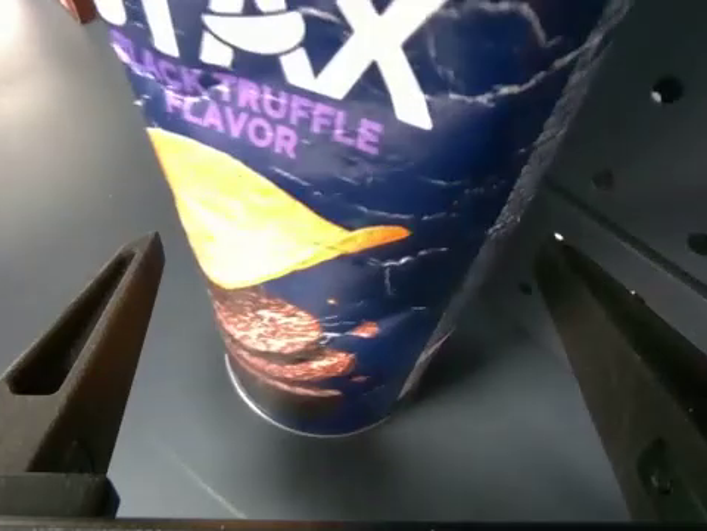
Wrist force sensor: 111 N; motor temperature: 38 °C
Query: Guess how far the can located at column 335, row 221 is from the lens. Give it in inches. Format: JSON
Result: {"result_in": 2.6}
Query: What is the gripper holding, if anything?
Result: Nothing; the jaws are open
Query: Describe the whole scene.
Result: A dark blue container of black truffle flavor chips stands on a smooth grey surface, with a yellow chip and dark truffle slices pictured on its front. Two dark gripper jaws come in from the left and right edges. On the right there is a dark panel with round holes.
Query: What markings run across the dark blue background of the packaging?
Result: Pale, jagged crack-like lines
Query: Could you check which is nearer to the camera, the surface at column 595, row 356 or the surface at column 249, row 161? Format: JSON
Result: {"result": "surface at column 249, row 161"}
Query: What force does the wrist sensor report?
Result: 111 N
